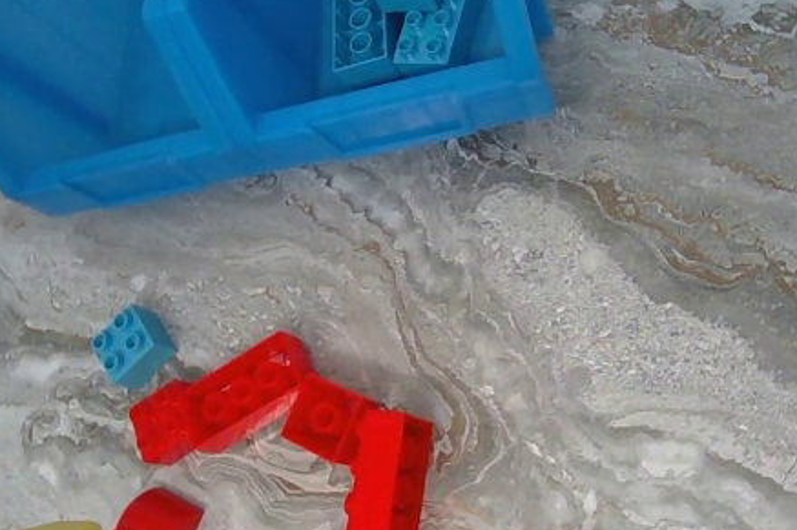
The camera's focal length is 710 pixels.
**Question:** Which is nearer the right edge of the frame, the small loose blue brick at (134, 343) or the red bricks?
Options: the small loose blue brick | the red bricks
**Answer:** the red bricks

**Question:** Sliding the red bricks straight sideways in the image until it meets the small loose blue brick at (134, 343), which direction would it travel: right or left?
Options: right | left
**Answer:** left

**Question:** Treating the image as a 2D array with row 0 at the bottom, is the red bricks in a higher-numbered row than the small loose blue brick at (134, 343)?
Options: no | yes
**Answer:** no

